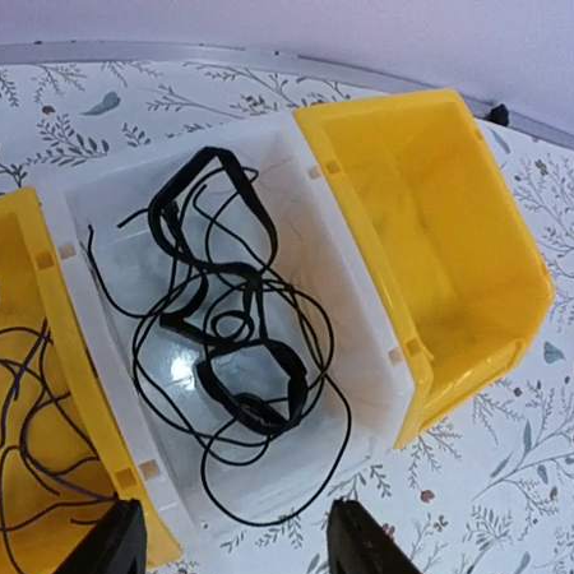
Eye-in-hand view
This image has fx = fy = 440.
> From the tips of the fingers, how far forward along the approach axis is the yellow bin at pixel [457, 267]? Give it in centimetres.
19.0 centimetres.
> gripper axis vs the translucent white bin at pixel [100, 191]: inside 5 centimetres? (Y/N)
N.
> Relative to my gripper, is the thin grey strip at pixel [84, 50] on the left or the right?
Left.
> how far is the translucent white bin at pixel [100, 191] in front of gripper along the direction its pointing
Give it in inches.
4.6 inches.
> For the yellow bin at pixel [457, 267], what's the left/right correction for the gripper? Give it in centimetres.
Right: 14.9 centimetres.
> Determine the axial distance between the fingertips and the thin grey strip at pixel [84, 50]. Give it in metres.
0.272 metres.
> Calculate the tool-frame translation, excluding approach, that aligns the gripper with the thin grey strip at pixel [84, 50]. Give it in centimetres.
Left: 11.6 centimetres; up: 13.8 centimetres.
